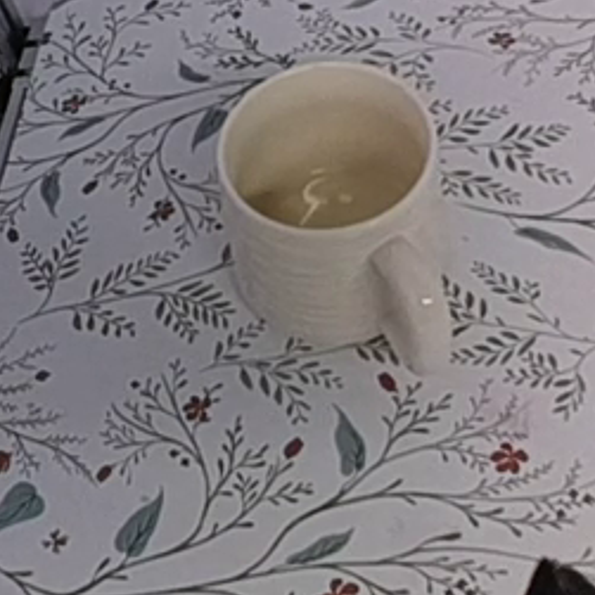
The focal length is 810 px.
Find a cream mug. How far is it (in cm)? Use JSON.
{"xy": [311, 205], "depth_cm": 38.2}
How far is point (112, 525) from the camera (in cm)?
33.1
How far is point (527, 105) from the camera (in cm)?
41.2
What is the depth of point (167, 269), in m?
0.402
